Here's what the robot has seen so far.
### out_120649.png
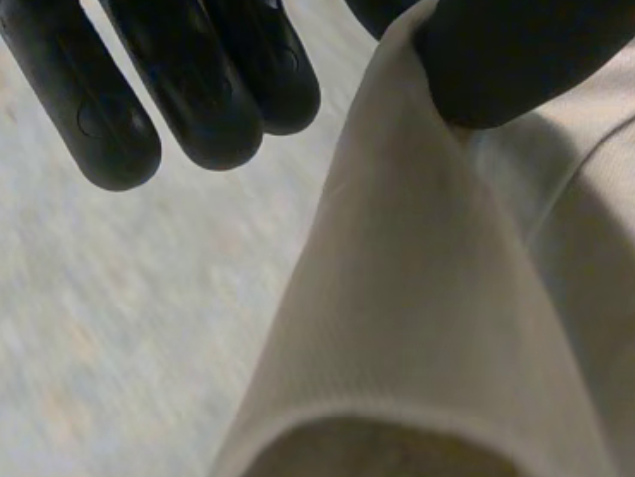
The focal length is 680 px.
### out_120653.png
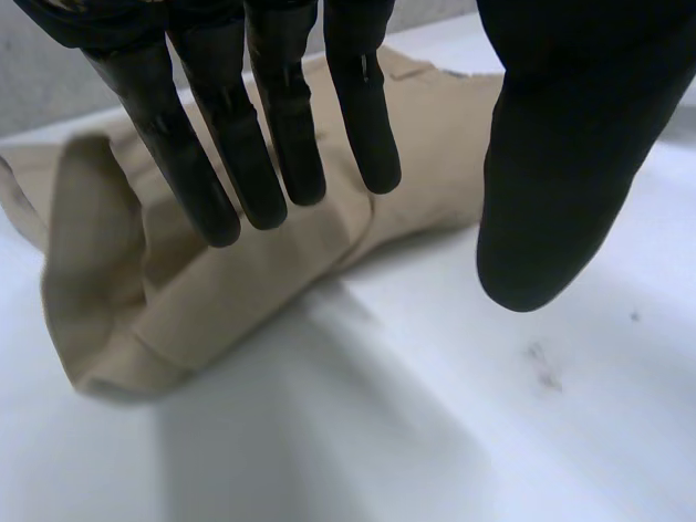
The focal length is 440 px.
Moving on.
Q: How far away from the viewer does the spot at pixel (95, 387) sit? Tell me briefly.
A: Close to 29.2 centimetres.
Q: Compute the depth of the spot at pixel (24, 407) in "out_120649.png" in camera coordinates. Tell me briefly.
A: Estimated at 51.2 centimetres.
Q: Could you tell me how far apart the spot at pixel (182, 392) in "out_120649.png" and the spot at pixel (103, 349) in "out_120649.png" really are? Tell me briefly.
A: Roughly 7.1 centimetres in a straight line.
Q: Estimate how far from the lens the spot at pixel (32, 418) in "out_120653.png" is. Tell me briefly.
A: 28.0 centimetres.
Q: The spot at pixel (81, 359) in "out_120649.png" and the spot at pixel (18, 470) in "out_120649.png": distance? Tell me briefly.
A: About 9.4 centimetres apart.
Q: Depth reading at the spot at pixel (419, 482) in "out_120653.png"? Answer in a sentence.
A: The camera is 23.7 centimetres from the spot at pixel (419, 482) in "out_120653.png".
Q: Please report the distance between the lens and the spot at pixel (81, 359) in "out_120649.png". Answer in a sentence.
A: That's 52.0 centimetres.
